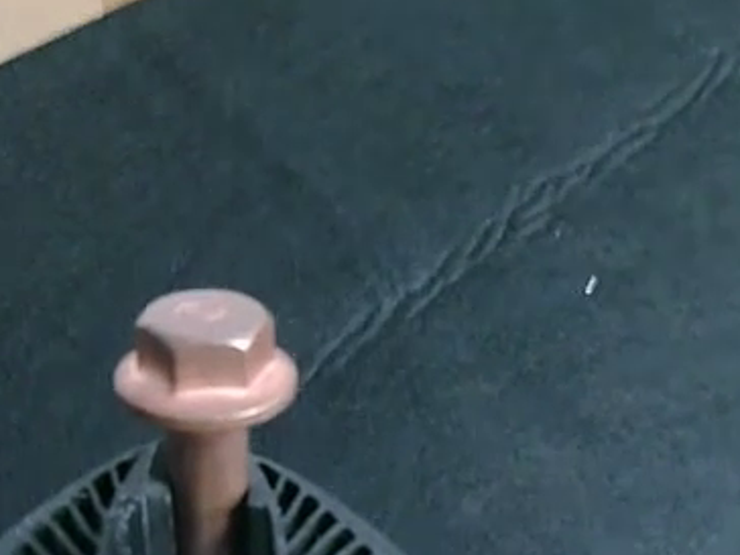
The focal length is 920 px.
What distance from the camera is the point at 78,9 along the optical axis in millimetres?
379

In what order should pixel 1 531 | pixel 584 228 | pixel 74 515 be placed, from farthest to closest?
pixel 584 228
pixel 1 531
pixel 74 515

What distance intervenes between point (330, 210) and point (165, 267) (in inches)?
2.70

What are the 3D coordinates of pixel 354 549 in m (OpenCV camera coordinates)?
(-0.002, 0.031, 0.103)

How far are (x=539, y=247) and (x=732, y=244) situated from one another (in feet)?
0.26

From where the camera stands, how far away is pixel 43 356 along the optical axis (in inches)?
11.99

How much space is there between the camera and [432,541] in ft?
0.97

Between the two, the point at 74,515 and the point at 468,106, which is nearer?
the point at 74,515

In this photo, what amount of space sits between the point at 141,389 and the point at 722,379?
287 mm

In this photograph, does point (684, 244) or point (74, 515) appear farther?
point (684, 244)

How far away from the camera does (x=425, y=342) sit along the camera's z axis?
0.34 metres

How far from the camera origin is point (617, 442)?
1.073 ft

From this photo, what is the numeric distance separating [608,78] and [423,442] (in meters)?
0.20

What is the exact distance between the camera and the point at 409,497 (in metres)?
0.30

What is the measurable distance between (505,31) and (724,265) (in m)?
0.14

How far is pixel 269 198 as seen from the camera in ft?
1.17

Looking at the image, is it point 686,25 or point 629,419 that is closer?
point 629,419

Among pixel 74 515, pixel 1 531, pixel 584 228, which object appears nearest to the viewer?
pixel 74 515

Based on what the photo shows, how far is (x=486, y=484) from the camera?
0.31 m

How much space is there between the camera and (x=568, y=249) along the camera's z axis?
1.220 ft

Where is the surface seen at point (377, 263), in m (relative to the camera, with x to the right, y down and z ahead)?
(0.003, -0.005, 0.351)

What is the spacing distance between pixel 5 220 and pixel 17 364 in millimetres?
58

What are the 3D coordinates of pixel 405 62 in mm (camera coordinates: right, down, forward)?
(14, -92, 409)
